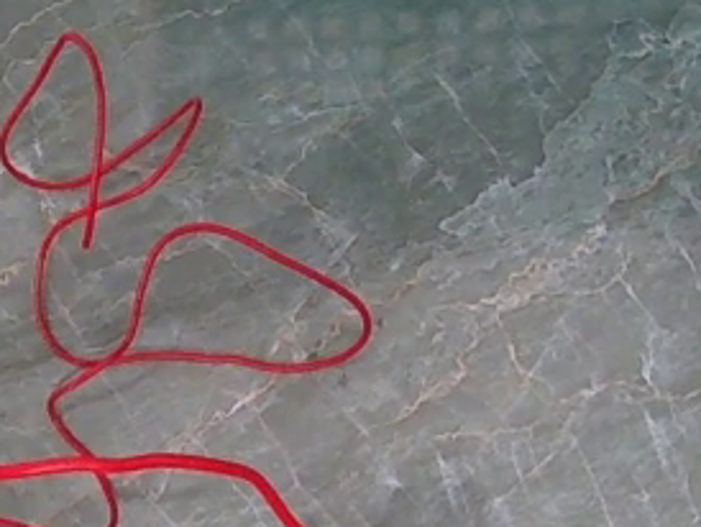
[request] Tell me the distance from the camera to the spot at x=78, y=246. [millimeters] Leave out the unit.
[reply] 257
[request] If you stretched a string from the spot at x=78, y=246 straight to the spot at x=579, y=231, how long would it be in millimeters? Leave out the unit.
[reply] 125
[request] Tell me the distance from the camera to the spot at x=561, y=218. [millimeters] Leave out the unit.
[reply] 251
